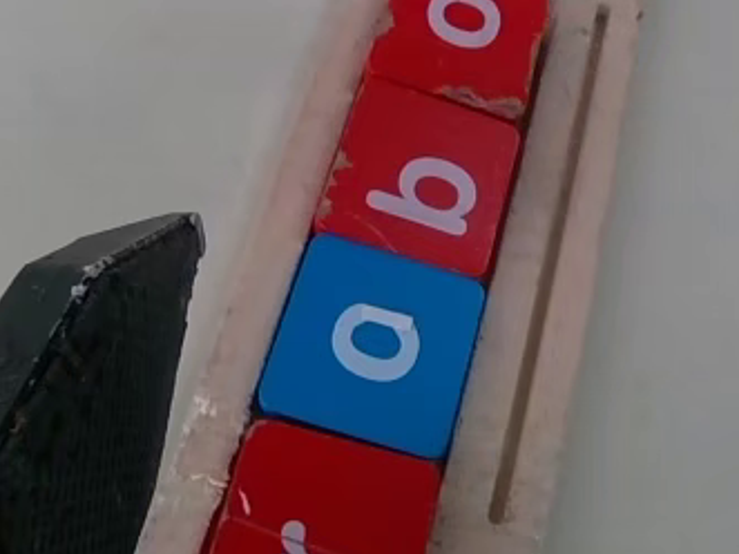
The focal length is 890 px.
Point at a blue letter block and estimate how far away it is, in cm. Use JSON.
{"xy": [371, 351], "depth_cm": 14.0}
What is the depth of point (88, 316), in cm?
7.2
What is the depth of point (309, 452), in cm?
13.2
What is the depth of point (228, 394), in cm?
13.7
